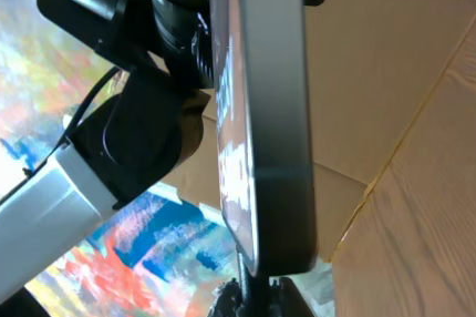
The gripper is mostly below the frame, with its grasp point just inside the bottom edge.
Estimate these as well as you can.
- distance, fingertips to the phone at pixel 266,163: 60 mm
